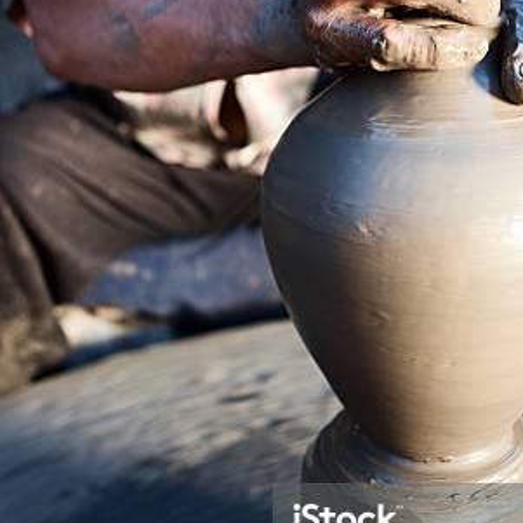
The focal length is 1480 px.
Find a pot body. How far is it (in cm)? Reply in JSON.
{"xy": [436, 249], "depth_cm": 66.5}
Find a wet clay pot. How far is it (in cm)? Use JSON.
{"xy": [440, 400], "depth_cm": 70.9}
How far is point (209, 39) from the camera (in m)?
0.840
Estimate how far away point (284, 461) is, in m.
1.047
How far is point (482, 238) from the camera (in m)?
0.665
